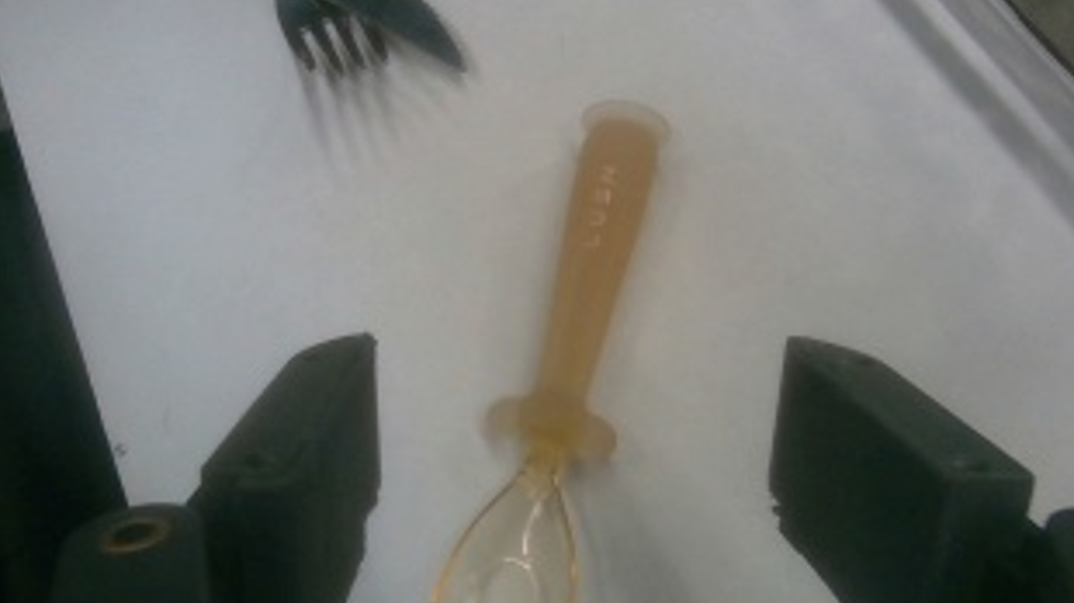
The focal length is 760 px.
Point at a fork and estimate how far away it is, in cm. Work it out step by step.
Location: (317, 25)
Endpoints: (305, 64), (339, 3)
Size in pixels = √((339 − 305)² + (64 − 3)²) = 70 px
Physical size ≈ 2.0 cm
Distance from the camera = focal length × physical size / size in pixels = 760 × 2.0 / 70 = 21.7 cm
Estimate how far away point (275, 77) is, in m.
0.20
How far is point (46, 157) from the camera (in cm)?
20.1
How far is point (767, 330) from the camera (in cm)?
17.0
